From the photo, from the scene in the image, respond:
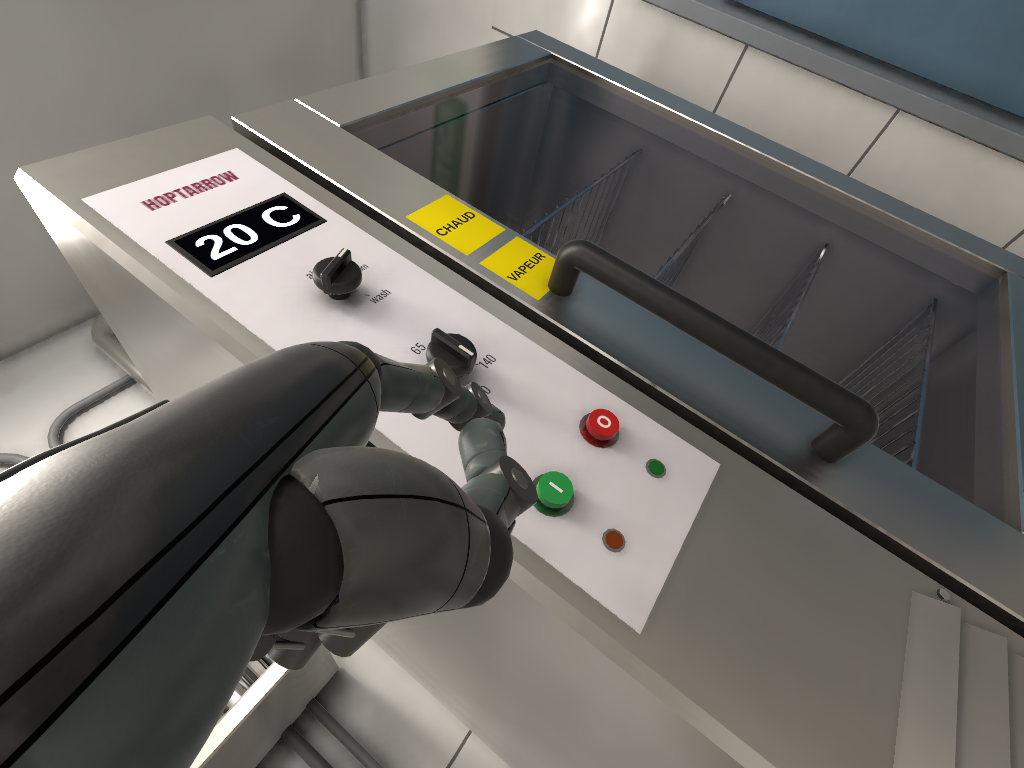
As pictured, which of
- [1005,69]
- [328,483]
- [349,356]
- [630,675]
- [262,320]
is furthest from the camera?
[1005,69]

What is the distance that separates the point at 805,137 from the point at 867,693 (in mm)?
1039

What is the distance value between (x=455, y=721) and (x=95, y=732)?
103.7 centimetres

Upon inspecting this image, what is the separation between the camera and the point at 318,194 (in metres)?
0.490

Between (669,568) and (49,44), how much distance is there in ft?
4.540

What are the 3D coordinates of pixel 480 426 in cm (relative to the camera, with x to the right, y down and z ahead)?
(-1.2, 1.6, 18.4)

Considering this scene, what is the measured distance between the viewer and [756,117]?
101.1cm

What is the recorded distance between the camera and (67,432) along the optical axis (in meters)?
1.088

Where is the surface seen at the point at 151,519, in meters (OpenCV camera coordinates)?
(-0.045, 0.017, 0.061)

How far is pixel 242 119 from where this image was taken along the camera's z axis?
546 millimetres

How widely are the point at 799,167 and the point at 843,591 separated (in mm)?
674

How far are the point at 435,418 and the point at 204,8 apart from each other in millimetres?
1307

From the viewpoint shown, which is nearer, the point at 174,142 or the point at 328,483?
the point at 328,483

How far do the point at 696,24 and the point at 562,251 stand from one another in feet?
2.862

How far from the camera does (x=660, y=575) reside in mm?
315

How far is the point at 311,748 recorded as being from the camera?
82.4cm

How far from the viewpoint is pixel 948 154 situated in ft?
2.881

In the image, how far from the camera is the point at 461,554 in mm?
106

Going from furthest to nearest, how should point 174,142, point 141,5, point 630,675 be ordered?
point 141,5 → point 174,142 → point 630,675

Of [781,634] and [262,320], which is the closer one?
[781,634]

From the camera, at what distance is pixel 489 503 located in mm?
140

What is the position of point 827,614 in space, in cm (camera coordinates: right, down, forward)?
(20.7, 15.2, 32.2)

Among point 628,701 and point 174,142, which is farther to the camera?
point 174,142
